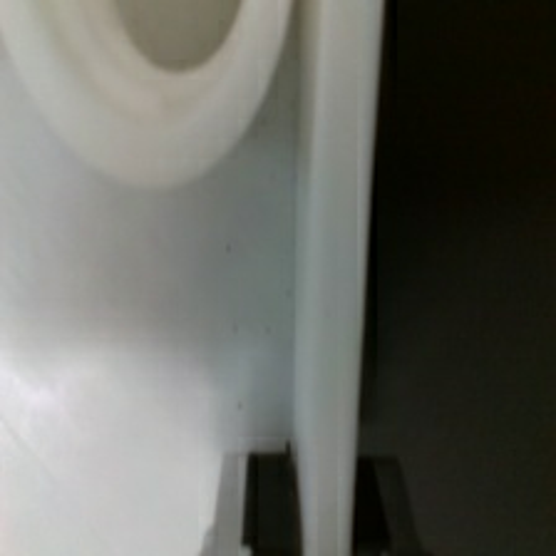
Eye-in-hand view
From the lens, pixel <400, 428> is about 10.5 cm away.
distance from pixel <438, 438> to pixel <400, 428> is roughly 1.1 cm
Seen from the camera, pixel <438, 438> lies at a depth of 10.7 cm.
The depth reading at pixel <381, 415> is 10.4 cm.
